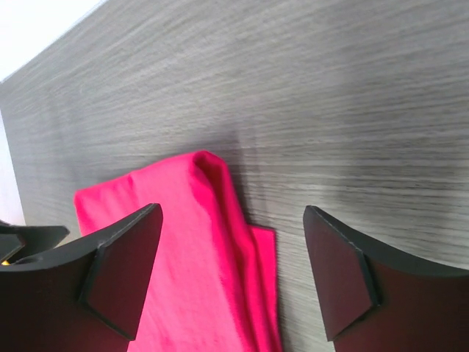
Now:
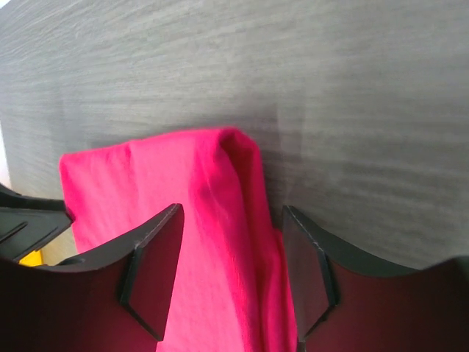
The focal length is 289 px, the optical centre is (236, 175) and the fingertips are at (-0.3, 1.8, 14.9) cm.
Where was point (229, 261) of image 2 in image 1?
[215, 255]
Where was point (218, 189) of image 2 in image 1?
[199, 196]
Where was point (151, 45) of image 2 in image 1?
[141, 94]
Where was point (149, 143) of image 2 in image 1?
[146, 171]
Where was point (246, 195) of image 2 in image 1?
[220, 199]
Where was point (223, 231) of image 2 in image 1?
[207, 231]
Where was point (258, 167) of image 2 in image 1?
[227, 178]
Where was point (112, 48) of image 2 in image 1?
[110, 99]
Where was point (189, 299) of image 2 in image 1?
[189, 293]
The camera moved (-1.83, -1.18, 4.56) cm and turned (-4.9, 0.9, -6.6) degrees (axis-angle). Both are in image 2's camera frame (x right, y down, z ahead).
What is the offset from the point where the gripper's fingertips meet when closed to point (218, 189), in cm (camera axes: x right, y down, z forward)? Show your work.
Same point in image 1: (199, 196)
Lens distortion: small
With the camera's turn undone = (199, 196) rotated by (4.9, -0.9, 6.6) degrees = (194, 167)
Disparity in x = 194 − 218 = -24 px
Pixels from centre = 194 − 236 = -42 px
Depth = (focal length × move right − pixels from centre × move ahead) / disparity = (289 × (-1.83) − (-42) × 4.56) / (-24) = (-528.87 − (-191.52)) / (-24) = -337.35 / (-24) = 14.1 cm
Right of the camera = (x − centre x) × depth / focal length = (218 − 236) × 14.1 / 289 = -0.9 cm
Down from the camera = (y − centre y) × depth / focal length = (189 − 175) × 14.1 / 289 = 0.7 cm
Offset = (right, down, depth) − fingertips = (-0.9, 0.7, 14.1) − (-0.3, 1.8, 14.9) = (-0.6, -1.1, -0.8) cm
If I closed now, would that point be between the fingertips? maybe
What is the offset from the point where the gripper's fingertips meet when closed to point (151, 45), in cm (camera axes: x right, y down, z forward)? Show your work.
Same point in image 1: (141, 94)
Lens distortion: small
With the camera's turn undone = (141, 94) rotated by (4.9, -0.9, 6.6) degrees = (145, 55)
Disparity in y = 55 − 45 = 10 px
Pixels from centre = 55 − 175 = -120 px
Depth = (focal length × move down − pixels from centre × move ahead) / disparity = (289 × (-1.18) − (-120) × 4.56) / 10 = (-341.02 − (-547.2)) / 10 = 206.18 / 10 = 20.6 cm
Right of the camera = (x − centre x) × depth / focal length = (151 − 236) × 20.6 / 289 = -6.1 cm
Down from the camera = (y − centre y) × depth / focal length = (45 − 175) × 20.6 / 289 = -9.3 cm
Offset = (right, down, depth) − fingertips = (-6.1, -9.3, 20.6) − (-0.3, 1.8, 14.9) = (-5.8, -11.1, 5.7) cm
If I closed now, would that point be between the fingertips? no
